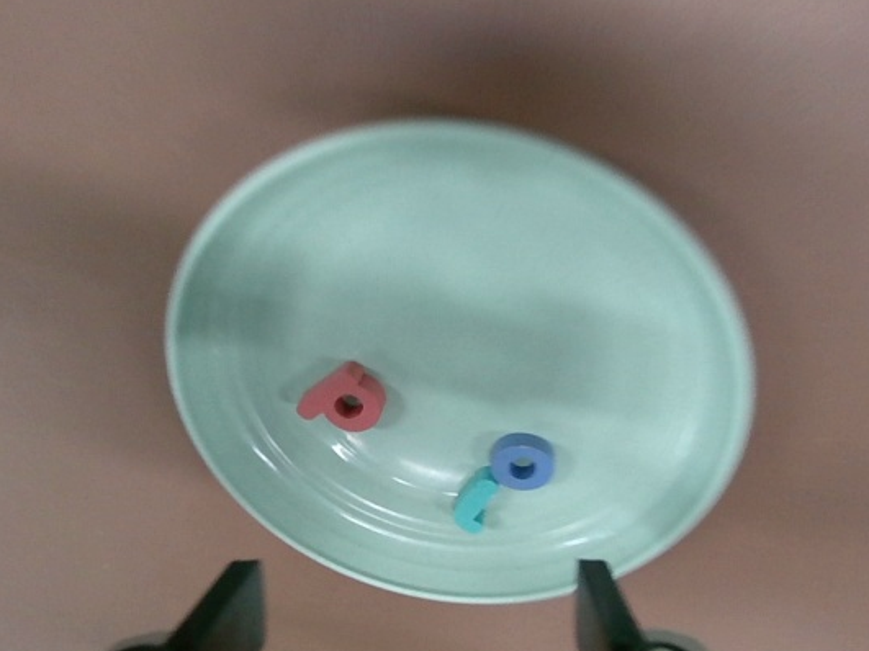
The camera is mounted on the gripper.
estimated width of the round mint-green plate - 0.194 m
